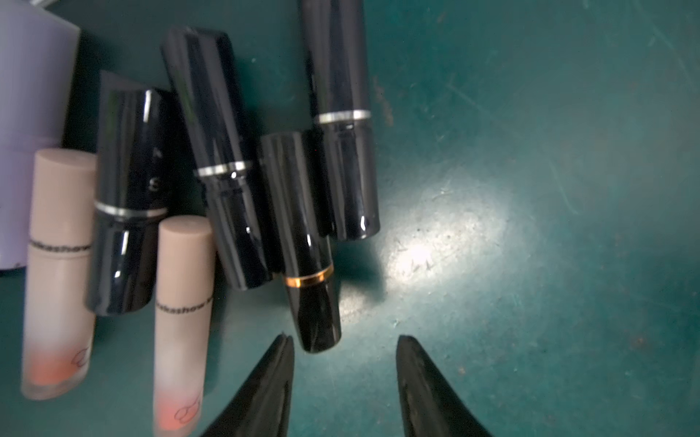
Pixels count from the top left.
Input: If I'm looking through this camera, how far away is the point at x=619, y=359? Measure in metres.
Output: 0.130 m, roughly.
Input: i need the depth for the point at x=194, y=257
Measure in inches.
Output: It's 3.6 in away.
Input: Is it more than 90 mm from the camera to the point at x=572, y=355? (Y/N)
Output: Y.
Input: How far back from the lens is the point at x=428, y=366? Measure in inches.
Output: Looks like 2.9 in.
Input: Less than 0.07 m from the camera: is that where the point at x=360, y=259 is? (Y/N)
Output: N.
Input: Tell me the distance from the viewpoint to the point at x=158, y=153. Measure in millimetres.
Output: Roughly 82 mm from the viewpoint.
